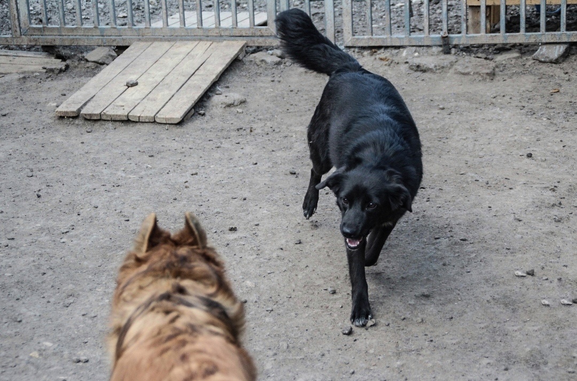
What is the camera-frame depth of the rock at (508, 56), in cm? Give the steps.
Opposite edges: (493, 60), (520, 53)
Physical size across the view: about 32.5 cm
Apparent size = sqrt((520 - 493)^2 + (60 - 53)^2) = 28 px
Focal length: about 650 px
Distance = focal length * physical size / apparent size = 650 * 32.5 / 28 = 754.5 cm
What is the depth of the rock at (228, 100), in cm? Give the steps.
Opposite edges: (210, 101), (245, 97)
Physical size across the view: about 37.8 cm
Apparent size = sqrt((245 - 210)^2 + (101 - 97)^2) = 35 px
Distance = focal length * physical size / apparent size = 650 * 37.8 / 35 = 702.0 cm
